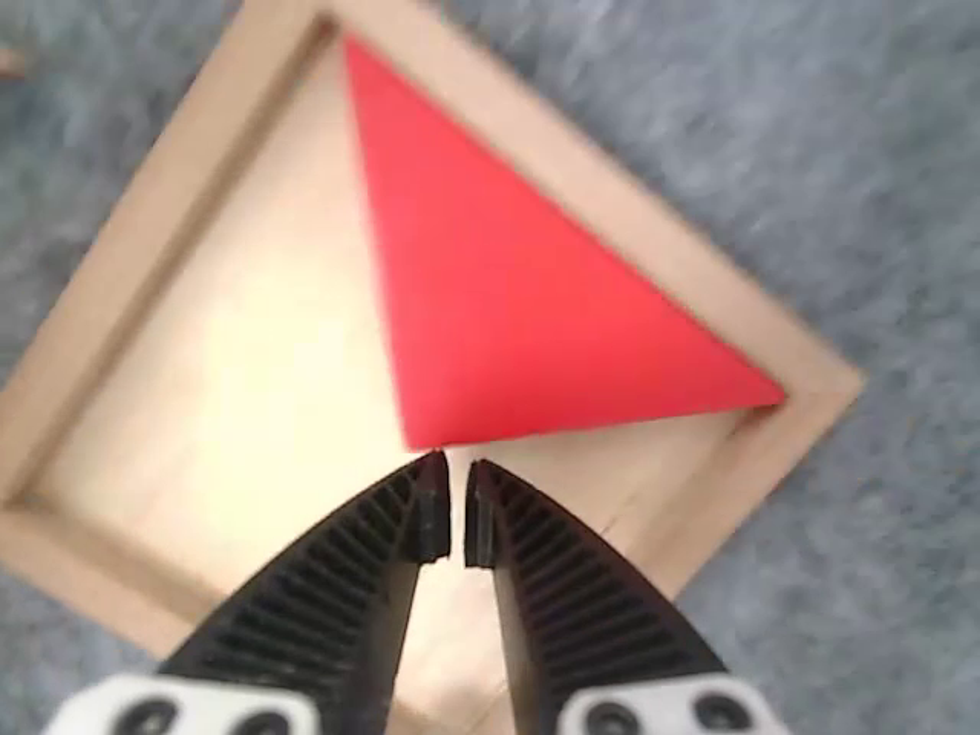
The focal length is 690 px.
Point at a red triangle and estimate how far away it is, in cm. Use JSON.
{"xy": [525, 329], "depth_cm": 12.0}
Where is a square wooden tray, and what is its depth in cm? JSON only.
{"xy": [195, 406], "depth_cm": 13.0}
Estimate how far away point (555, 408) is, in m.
0.124
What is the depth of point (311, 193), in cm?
12.1
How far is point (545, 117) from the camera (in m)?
0.112
